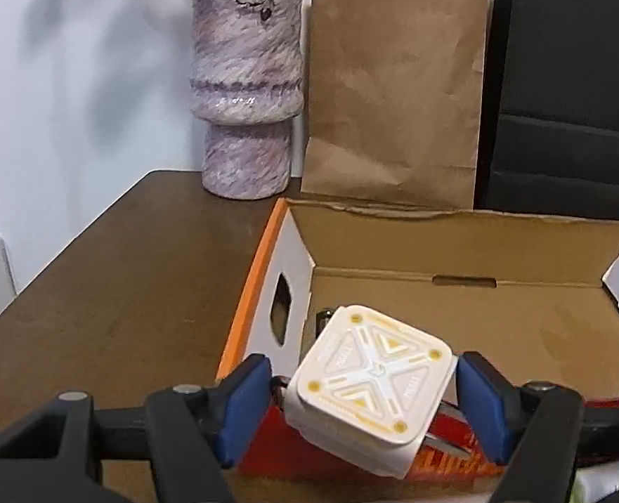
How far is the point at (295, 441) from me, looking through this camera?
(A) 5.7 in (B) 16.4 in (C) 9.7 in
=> C
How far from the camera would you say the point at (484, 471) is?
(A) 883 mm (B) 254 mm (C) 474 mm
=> B
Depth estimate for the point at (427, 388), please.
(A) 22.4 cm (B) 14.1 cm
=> B
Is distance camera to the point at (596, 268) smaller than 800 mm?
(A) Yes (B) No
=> A
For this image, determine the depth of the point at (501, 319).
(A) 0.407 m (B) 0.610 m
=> A
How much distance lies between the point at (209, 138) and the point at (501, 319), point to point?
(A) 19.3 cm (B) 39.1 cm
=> B
